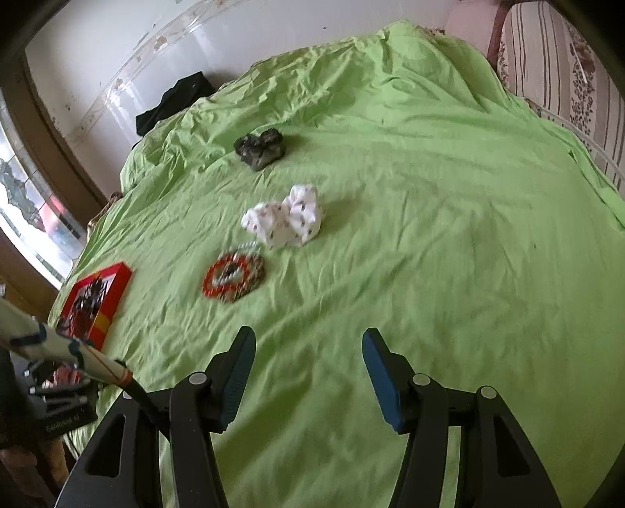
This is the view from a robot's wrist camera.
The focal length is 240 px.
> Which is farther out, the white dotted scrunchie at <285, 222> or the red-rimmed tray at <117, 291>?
the red-rimmed tray
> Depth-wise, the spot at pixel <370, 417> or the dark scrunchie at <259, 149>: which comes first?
the spot at pixel <370, 417>
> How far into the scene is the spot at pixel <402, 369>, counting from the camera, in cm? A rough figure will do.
8 cm
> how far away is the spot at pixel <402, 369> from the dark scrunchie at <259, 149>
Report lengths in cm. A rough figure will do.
41 cm
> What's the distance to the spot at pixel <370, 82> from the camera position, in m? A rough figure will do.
0.36 m
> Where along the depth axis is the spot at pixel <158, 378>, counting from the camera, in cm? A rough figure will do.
19 cm
